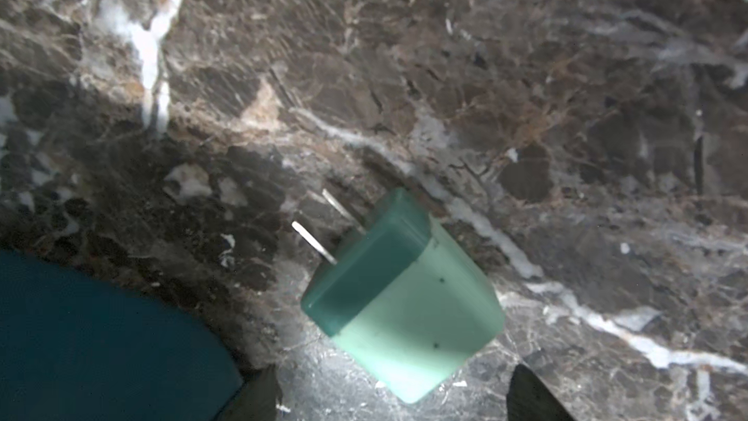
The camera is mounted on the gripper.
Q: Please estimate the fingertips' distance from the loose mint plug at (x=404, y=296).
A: 2.3 centimetres.
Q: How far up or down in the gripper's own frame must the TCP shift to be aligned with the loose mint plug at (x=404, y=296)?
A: 2.0 centimetres up.
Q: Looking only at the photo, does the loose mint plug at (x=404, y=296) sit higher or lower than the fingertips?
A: Higher.
